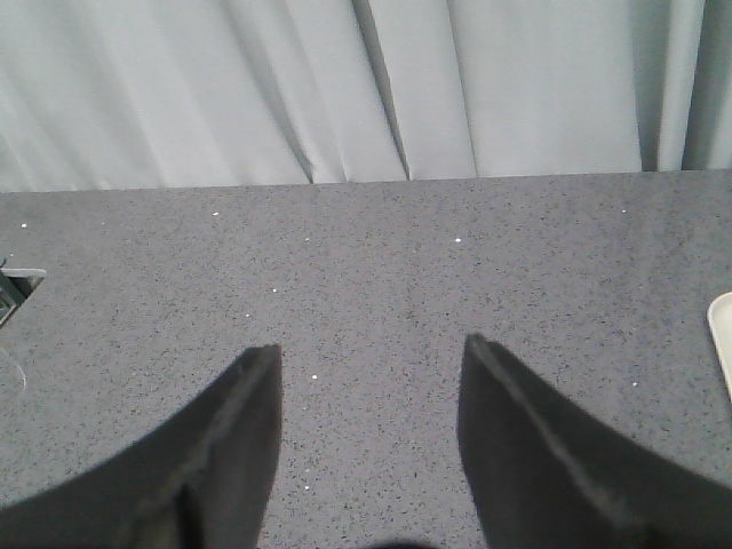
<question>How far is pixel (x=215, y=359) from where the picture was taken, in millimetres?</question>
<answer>582 mm</answer>
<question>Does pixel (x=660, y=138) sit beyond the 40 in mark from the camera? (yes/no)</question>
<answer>no</answer>
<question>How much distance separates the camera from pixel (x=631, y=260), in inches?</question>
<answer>22.5 in</answer>
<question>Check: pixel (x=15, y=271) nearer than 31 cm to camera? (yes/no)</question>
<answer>no</answer>
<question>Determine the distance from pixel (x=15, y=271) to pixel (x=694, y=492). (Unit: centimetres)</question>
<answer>87.6 cm</answer>
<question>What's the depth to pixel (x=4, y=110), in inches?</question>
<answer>32.3 in</answer>
